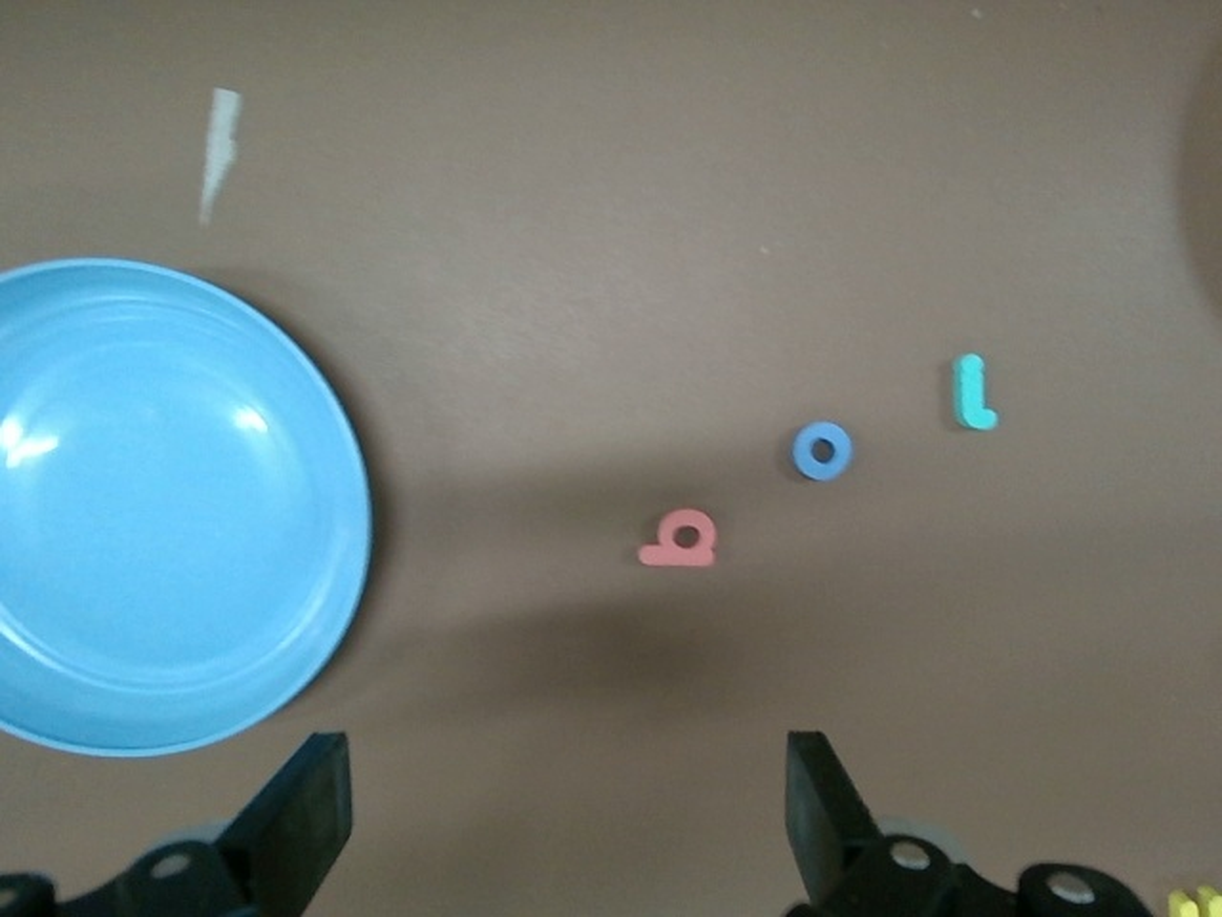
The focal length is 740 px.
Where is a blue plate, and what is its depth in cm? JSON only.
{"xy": [184, 488], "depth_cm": 30.5}
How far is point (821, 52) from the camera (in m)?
0.31
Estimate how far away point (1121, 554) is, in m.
0.34
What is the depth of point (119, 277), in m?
0.28
